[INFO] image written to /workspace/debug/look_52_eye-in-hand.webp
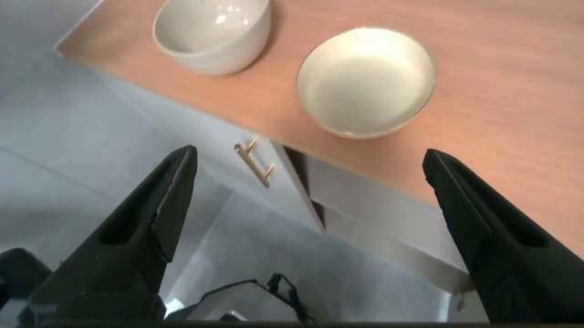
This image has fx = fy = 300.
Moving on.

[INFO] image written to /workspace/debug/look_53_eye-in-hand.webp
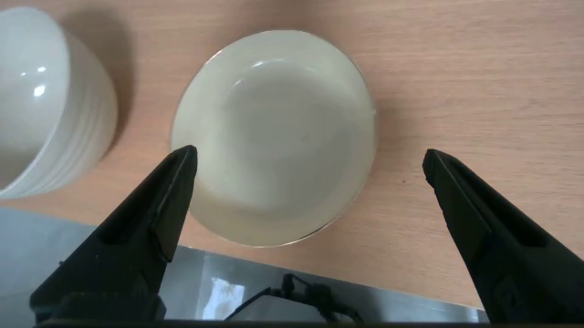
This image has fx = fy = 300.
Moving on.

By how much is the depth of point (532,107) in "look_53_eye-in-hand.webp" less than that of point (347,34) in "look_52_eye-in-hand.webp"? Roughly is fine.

7 inches

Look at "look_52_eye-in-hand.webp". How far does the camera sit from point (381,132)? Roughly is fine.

11 inches

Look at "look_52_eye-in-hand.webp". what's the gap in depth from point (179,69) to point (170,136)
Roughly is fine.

15 inches

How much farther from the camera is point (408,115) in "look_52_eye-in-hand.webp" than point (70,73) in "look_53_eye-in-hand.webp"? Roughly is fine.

4 inches

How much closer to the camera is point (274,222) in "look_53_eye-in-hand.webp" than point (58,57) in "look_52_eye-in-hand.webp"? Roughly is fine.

14 inches

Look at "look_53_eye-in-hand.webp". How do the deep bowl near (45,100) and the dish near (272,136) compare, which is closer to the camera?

The dish

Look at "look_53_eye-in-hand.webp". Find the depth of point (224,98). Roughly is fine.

9 inches

